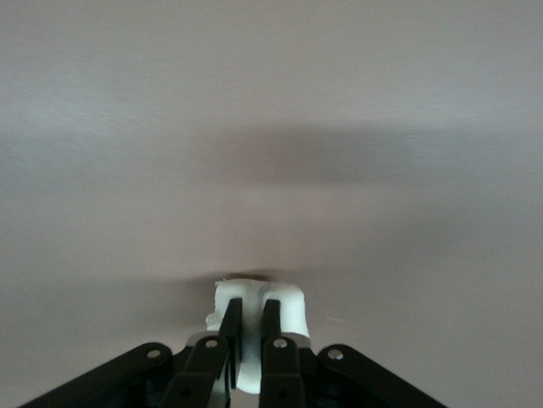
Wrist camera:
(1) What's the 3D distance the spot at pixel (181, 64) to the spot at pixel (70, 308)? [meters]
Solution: It's about 0.138 meters.
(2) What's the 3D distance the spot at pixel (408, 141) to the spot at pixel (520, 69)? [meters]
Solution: It's about 0.071 meters.
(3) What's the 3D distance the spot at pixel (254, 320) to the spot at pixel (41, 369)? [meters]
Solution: It's about 0.126 meters.
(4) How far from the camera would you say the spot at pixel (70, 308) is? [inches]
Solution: Somewhere near 6.8 inches.
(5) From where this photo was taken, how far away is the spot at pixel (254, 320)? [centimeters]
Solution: About 14.9 centimeters.
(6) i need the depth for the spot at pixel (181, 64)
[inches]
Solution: It's 6.1 inches away.
